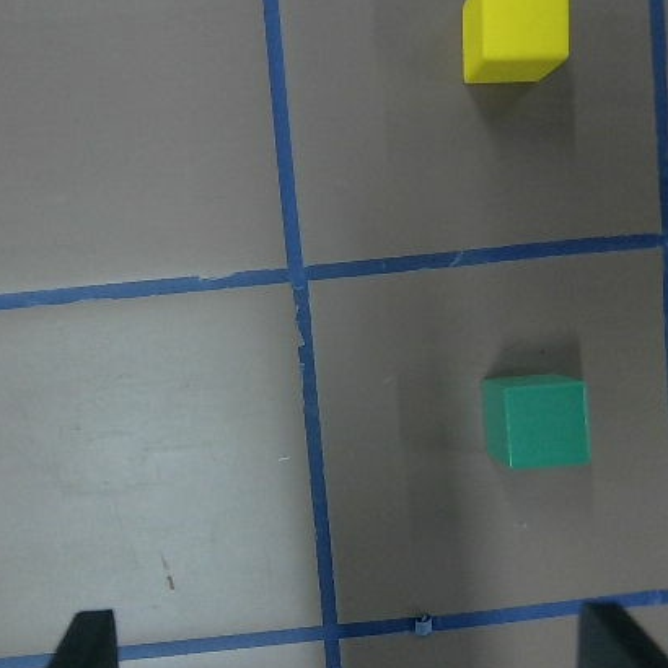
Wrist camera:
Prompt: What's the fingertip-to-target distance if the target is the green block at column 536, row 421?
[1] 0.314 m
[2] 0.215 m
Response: [1]

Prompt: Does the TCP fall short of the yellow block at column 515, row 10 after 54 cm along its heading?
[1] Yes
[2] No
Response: [2]

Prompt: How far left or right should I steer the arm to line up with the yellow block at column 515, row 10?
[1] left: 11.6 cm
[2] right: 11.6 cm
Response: [2]

